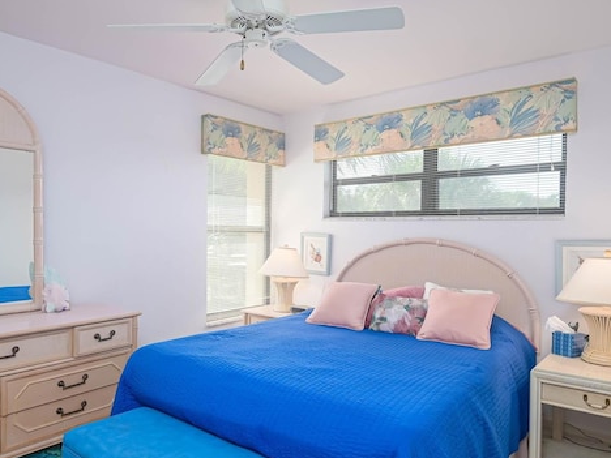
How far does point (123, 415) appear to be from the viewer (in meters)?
2.10

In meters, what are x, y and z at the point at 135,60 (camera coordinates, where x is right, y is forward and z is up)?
(-1.20, 3.18, 1.19)

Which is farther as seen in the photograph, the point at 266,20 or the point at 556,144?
the point at 556,144

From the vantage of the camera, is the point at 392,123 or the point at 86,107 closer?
the point at 86,107

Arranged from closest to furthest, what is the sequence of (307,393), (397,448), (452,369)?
(397,448) < (307,393) < (452,369)

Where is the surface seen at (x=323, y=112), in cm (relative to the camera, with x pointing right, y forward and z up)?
(16, 440, 110)

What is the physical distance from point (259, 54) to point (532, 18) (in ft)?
5.27

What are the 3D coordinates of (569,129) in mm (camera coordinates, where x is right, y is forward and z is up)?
(1712, 3169, 646)

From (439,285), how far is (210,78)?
2.26m

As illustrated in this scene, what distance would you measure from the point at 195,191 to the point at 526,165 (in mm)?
2588

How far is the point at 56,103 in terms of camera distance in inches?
118

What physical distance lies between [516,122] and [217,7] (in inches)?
86.2

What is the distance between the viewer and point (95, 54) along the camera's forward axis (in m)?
3.06

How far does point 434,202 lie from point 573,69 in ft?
4.19

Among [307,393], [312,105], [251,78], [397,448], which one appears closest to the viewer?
[397,448]

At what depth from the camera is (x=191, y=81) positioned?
143 inches

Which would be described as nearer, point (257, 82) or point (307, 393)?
point (307, 393)

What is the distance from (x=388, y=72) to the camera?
3466 mm

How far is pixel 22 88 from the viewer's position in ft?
9.23

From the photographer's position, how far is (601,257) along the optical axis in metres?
2.89

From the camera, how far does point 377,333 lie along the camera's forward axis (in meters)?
3.10

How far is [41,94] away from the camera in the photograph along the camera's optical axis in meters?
2.90

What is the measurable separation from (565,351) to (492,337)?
398 millimetres
